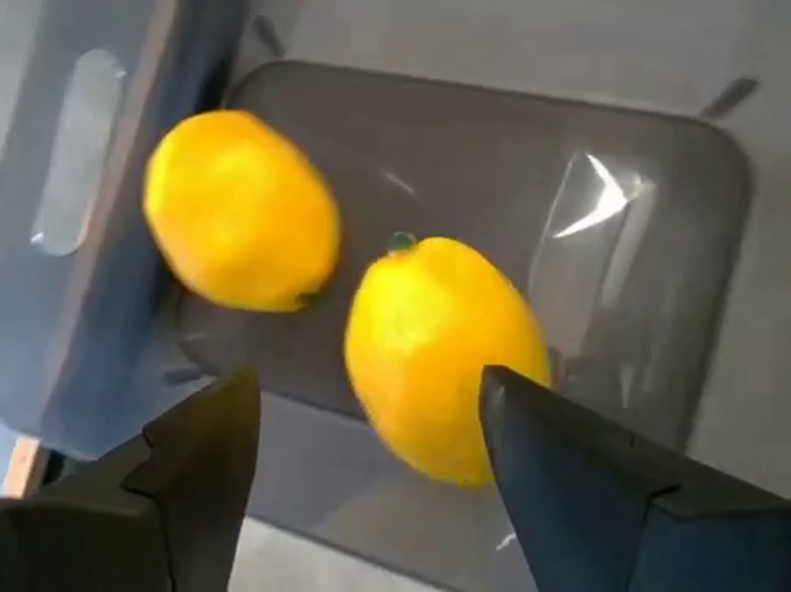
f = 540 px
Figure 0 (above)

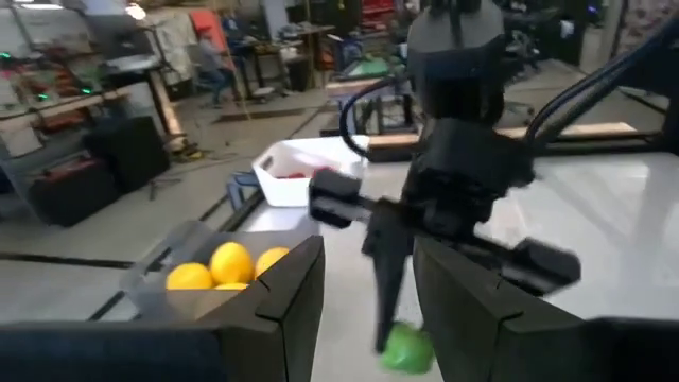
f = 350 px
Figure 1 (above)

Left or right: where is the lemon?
left
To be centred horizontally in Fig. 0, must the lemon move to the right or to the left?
right
